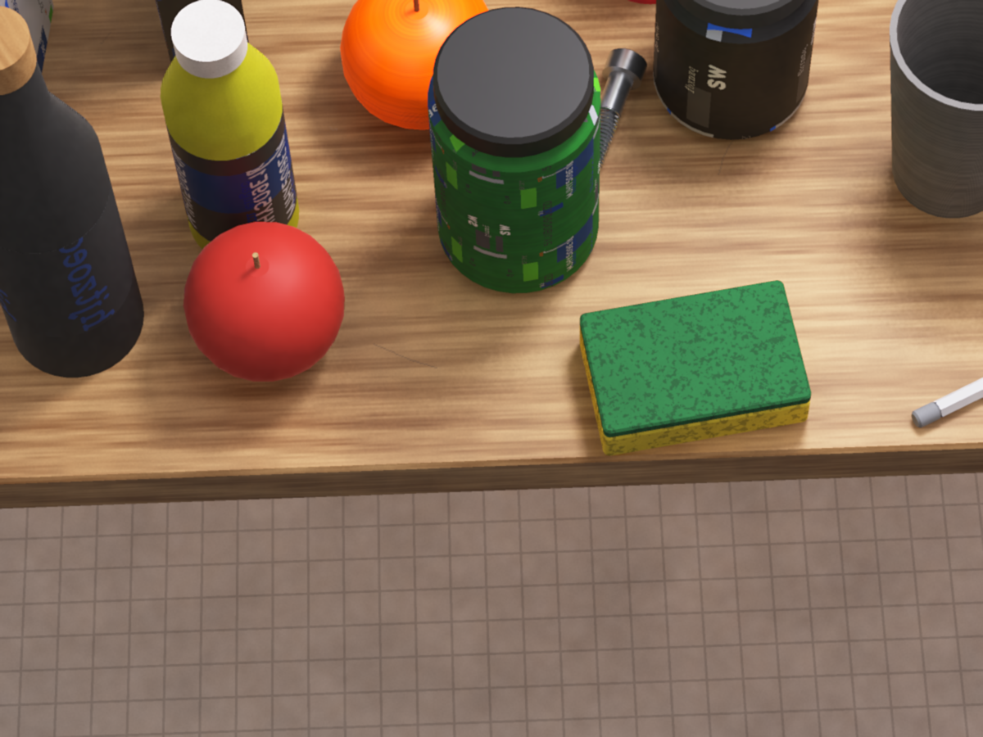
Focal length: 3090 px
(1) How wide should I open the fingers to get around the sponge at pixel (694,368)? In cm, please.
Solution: 6 cm
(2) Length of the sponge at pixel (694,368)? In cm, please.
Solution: 9 cm
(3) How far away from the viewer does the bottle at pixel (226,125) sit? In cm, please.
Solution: 129 cm
